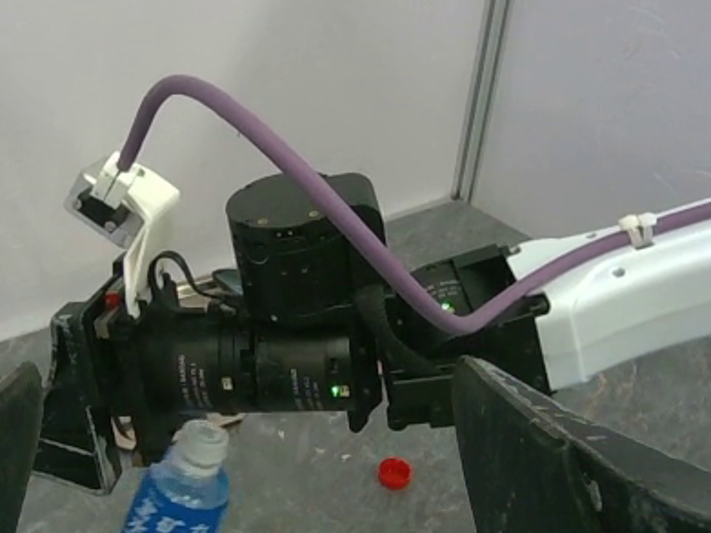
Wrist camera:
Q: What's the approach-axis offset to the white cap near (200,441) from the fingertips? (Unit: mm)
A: ~97mm
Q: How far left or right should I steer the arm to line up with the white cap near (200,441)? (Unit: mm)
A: 26mm left
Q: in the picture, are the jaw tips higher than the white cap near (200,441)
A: yes
